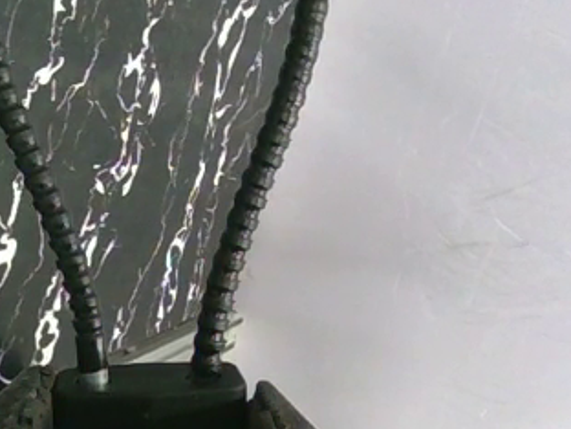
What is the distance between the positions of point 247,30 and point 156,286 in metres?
0.206

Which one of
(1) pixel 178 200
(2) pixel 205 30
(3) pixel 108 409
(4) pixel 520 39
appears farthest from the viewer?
(4) pixel 520 39

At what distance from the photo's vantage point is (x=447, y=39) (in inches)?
27.84

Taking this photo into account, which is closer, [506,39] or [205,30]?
[205,30]

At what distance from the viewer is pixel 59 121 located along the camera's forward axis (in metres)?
0.427

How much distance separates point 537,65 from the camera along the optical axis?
27.01 inches

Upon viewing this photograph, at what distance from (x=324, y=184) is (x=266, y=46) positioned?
0.157 meters

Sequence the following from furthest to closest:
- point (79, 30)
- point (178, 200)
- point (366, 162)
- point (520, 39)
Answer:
point (366, 162)
point (520, 39)
point (178, 200)
point (79, 30)

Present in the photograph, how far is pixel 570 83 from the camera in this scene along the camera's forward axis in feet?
2.227

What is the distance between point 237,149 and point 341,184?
4.97 inches

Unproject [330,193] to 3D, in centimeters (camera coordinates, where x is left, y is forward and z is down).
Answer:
(-3.8, 75.4, -1.8)

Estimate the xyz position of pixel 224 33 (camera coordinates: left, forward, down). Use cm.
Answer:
(4.5, 57.4, -12.6)

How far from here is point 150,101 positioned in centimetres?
51.1

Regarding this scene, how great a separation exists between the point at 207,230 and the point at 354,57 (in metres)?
0.206

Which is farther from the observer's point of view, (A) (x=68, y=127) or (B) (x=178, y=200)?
(B) (x=178, y=200)

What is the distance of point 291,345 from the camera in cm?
78.4

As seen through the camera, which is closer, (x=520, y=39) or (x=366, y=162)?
(x=520, y=39)

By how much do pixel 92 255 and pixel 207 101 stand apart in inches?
5.86

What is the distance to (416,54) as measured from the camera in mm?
717

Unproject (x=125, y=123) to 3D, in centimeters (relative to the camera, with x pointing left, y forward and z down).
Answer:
(10.0, 49.0, -5.6)

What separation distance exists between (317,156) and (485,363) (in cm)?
23.8

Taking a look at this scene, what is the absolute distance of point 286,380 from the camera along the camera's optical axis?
789 mm

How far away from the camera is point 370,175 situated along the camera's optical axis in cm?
74.0
